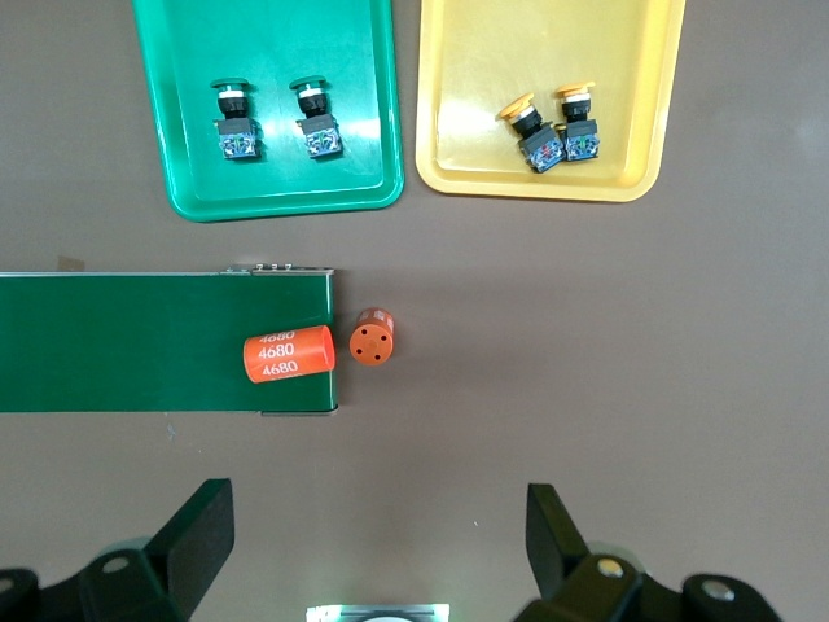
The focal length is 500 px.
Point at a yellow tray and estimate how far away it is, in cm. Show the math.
Location: (494, 51)
Opposite edges: (418, 92), (669, 101)
Apparent size = sqrt((669 - 418)^2 + (101 - 92)^2) = 251 px
Physical size: about 26.4 cm
Distance from the camera = focal length * physical size / apparent size = 500 * 26.4 / 251 = 52.6 cm
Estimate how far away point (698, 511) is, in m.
0.673
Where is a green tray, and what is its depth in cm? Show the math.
Location: (197, 42)
Opposite edges: (153, 112), (395, 94)
Apparent size = sqrt((395 - 153)^2 + (112 - 94)^2) = 243 px
Physical size: about 25.1 cm
Distance from the camera = focal length * physical size / apparent size = 500 * 25.1 / 243 = 51.6 cm
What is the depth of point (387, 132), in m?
0.537
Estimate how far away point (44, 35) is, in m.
0.515
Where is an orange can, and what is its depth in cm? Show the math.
Location: (283, 355)
Opposite edges: (243, 361), (333, 347)
Apparent size = sqrt((333 - 243)^2 + (361 - 347)^2) = 91 px
Physical size: about 9.0 cm
Distance from the camera = focal length * physical size / apparent size = 500 * 9.0 / 91 = 49.5 cm
